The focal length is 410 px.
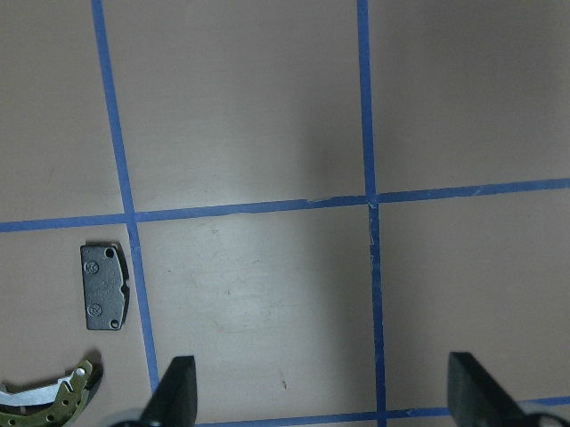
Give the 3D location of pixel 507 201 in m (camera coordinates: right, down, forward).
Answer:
(0.217, -0.014, 0.407)

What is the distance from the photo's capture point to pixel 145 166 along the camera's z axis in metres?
0.40

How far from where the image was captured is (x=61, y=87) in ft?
1.28

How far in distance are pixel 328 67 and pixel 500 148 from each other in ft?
0.60

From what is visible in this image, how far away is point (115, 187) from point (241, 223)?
12.9 cm

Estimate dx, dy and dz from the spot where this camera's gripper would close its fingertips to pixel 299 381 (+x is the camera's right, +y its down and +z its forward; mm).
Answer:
(1, 121, 283)

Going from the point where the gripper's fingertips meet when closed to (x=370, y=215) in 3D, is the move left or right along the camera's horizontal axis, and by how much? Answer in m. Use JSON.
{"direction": "right", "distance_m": 0.071}

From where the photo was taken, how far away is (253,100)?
39.0 centimetres

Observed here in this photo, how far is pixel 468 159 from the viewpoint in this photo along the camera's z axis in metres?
0.40

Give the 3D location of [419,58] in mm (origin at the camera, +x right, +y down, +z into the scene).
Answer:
(122, -146, 383)

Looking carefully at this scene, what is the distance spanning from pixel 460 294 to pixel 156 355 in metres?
0.32

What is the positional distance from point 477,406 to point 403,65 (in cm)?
33.2

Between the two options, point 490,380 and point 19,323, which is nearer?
point 490,380

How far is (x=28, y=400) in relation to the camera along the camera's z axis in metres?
0.43

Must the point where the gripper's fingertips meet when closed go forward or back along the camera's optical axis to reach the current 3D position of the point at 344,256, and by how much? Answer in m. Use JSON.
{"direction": "forward", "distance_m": 0.258}

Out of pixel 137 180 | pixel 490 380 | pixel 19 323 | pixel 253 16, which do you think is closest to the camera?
pixel 490 380

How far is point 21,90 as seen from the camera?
0.39 m

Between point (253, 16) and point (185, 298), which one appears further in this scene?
point (185, 298)

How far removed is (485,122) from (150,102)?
32.0 cm

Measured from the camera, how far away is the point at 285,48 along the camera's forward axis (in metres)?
0.38

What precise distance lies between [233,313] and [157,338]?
0.282ft

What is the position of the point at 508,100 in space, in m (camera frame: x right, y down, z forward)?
(0.209, -0.108, 0.390)

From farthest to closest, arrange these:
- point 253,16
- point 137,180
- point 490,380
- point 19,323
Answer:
point 19,323, point 137,180, point 253,16, point 490,380

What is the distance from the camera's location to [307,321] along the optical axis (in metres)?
0.43

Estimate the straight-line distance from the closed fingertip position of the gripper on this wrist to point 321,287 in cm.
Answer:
26.5

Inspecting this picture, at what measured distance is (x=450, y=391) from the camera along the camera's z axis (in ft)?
0.47

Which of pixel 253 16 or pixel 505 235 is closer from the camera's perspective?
pixel 253 16
